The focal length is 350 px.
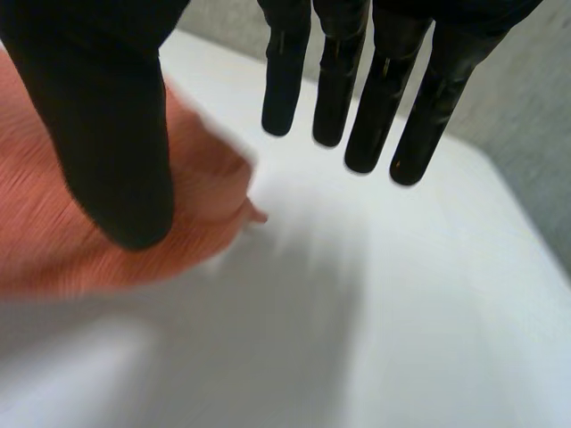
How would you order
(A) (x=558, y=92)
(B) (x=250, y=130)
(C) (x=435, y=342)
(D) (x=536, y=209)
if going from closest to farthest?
(C) (x=435, y=342) → (B) (x=250, y=130) → (A) (x=558, y=92) → (D) (x=536, y=209)

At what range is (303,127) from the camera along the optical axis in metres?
0.426

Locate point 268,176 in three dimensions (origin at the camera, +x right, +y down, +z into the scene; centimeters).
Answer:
(-1.2, -3.0, 30.7)

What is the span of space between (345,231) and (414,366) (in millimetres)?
108

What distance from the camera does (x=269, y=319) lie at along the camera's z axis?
7.31 inches

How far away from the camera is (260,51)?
0.614 meters

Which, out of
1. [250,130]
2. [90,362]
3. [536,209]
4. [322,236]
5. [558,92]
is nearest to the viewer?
[90,362]

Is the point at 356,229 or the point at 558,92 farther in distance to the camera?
the point at 558,92

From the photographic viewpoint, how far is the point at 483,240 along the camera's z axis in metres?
0.336

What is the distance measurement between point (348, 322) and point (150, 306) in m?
0.108

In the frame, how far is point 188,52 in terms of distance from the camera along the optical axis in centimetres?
53.5

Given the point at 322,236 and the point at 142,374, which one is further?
the point at 322,236

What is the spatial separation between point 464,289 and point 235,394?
0.195 m

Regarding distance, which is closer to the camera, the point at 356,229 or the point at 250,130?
the point at 356,229

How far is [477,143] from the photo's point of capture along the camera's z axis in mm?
614

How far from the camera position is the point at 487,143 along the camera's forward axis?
612mm

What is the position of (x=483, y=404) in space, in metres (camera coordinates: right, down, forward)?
(0.109, 0.105, 0.189)

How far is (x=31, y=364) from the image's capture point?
13.5 centimetres

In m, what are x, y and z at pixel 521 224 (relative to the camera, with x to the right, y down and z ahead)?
(0.280, 0.015, 0.408)

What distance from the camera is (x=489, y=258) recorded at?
314mm

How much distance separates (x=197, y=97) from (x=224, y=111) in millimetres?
39

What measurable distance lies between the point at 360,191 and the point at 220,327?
0.679 ft

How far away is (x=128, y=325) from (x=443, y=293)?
8.13 inches
